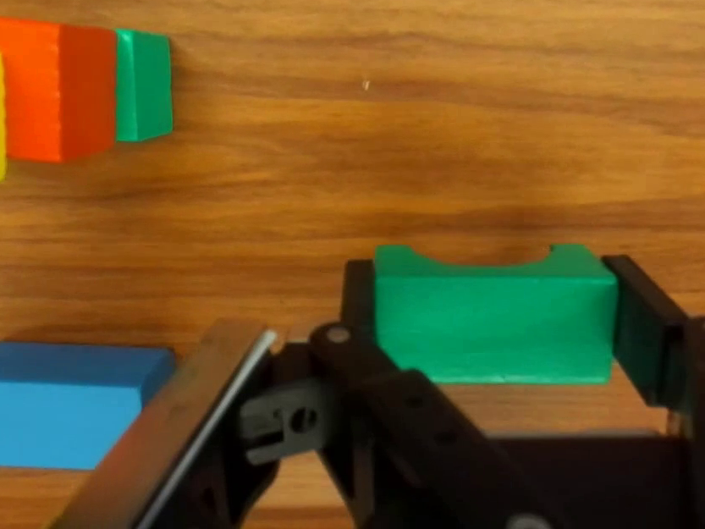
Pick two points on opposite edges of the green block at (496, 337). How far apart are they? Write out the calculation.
True size ≈ 3.0 cm
Opposite edges: (496, 267), (496, 382)
Size in pixels = 382 - 267 = 115 px
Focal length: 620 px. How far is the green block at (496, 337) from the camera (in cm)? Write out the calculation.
Depth = focal length × true size / size in pixels = 620 × 3.0 / 115 = 16.2 cm
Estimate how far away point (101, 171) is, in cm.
20.7
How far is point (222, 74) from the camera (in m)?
0.200
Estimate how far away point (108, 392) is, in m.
0.184
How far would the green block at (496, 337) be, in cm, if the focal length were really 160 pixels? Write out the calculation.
Depth = focal length × true size / size in pixels = 160 × 3.0 / 115 = 4.2 cm
